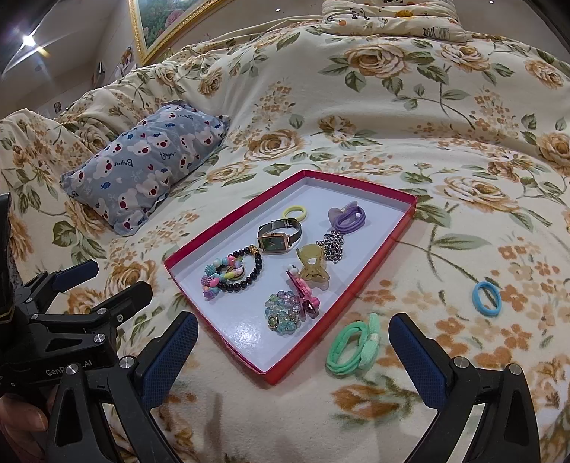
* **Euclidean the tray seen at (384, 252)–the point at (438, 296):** 7.6 cm
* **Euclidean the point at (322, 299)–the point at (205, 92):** 92.6 cm
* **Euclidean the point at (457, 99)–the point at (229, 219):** 61.3 cm
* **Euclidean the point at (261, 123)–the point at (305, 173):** 36.3 cm
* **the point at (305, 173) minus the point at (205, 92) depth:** -36.2 cm
